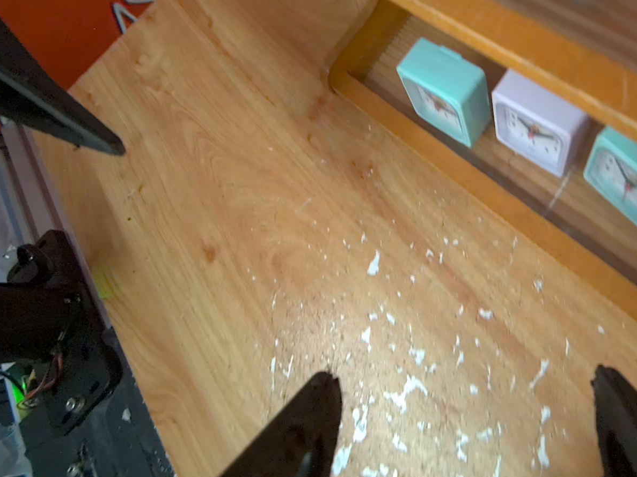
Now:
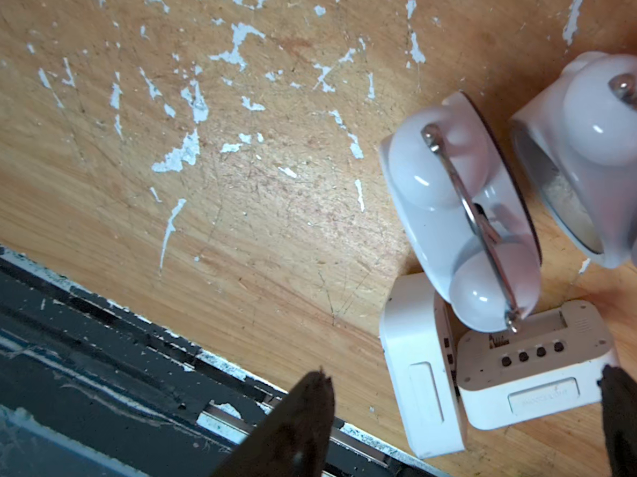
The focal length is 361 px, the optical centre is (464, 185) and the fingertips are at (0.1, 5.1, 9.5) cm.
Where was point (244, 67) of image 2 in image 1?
[404, 411]
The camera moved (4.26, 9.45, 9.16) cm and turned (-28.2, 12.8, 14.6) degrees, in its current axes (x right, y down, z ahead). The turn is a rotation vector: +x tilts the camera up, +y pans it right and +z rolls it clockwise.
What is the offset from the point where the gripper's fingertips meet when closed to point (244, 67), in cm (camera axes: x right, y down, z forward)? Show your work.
Match in image 1: (404, 411)
Lens distortion: small, but non-square pixels can throw off triangulation
Estimated depth: about 21.2 cm
Right of the camera: about -12.9 cm
Down from the camera: about -6.5 cm
From the fingertips = (right, down, depth) - fingertips = (-12.9, -6.5, 21.2) - (0.1, 5.1, 9.5) = (-13.0, -11.6, 11.7) cm
Would closing now pinch that exact spot? no
